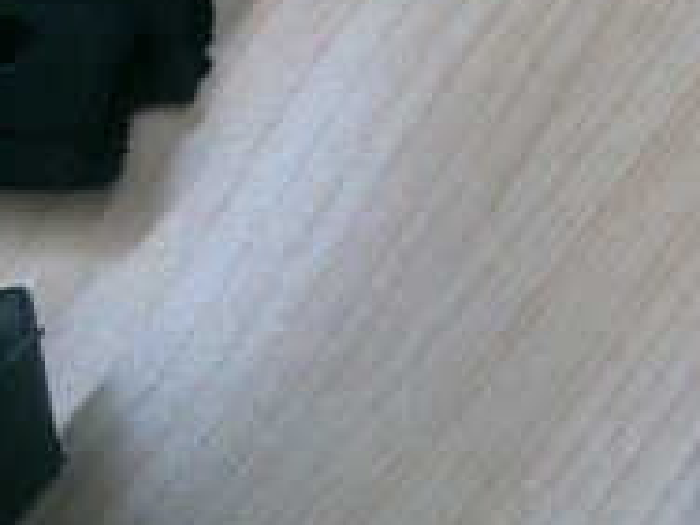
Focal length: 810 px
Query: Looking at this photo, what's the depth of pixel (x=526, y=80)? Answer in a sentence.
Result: It's 0.124m away.
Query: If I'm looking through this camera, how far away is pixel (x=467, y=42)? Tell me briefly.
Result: 0.127m.
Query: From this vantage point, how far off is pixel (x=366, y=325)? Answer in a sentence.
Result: Its depth is about 0.108m.
